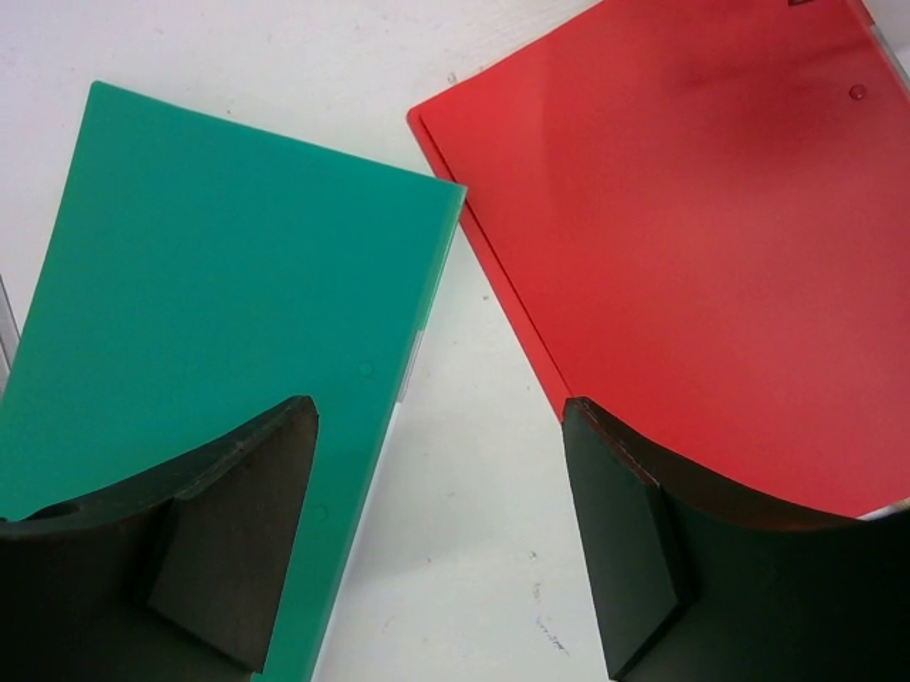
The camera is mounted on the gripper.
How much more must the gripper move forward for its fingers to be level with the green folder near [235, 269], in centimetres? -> about 15.7 cm
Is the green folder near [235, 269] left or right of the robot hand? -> left
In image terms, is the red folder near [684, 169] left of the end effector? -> nope
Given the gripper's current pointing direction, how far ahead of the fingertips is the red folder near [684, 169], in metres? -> about 0.191 m
